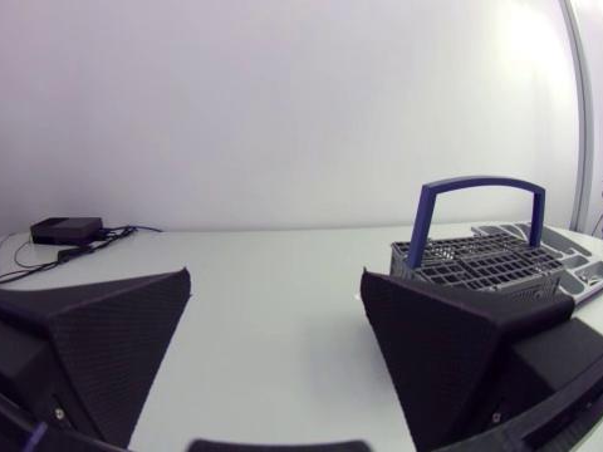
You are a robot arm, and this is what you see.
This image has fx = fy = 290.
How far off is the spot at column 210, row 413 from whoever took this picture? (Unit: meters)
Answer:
0.229
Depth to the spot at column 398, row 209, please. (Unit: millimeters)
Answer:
836
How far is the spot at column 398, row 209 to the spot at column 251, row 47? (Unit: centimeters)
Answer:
63.5
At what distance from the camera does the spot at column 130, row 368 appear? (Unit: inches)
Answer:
2.4
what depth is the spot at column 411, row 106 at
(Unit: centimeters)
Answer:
74.7
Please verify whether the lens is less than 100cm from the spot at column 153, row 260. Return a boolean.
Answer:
True
